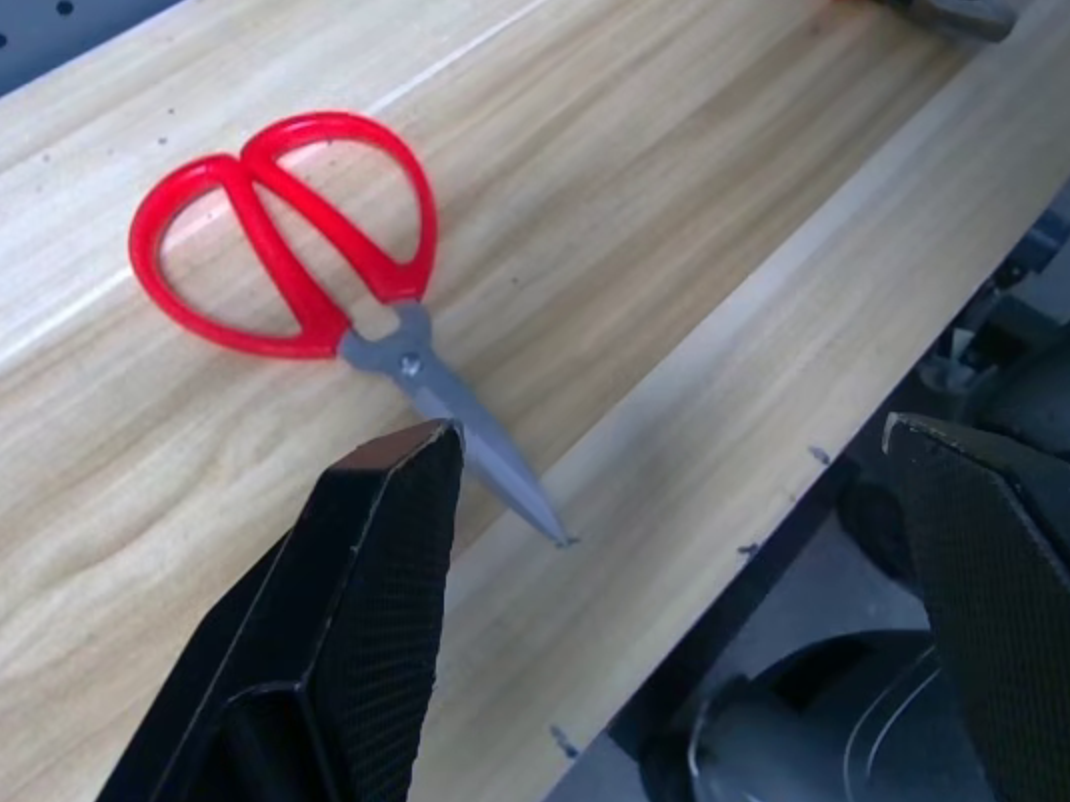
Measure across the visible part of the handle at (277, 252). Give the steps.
True span ~ 8.6 cm
Opposite edges: (160, 307), (427, 183)
Span in pixels = sqrt((427 - 160)**2 + (307 - 183)**2) = 294 px
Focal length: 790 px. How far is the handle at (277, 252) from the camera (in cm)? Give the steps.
Distance from the camera = focal length * true span / span in pixels = 790 * 8.6 / 294 = 23.1 cm
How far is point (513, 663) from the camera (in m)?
0.191
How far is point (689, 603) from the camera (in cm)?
20.1
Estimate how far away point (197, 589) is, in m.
0.195
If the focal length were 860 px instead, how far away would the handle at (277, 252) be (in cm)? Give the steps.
Distance from the camera = focal length * true span / span in pixels = 860 * 8.6 / 294 = 25.2 cm
